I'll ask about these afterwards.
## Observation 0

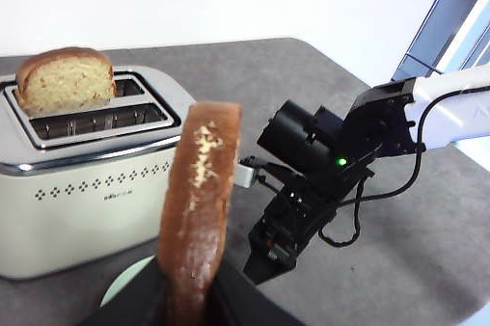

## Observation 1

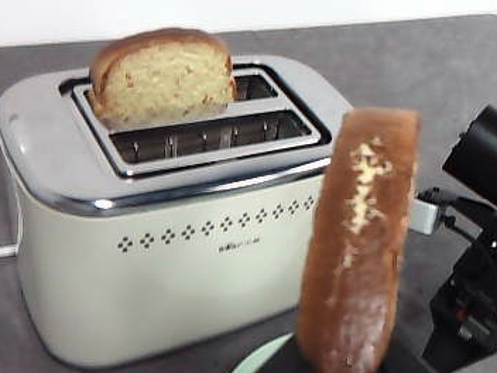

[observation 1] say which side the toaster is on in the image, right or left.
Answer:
Left
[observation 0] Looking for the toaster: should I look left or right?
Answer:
Left
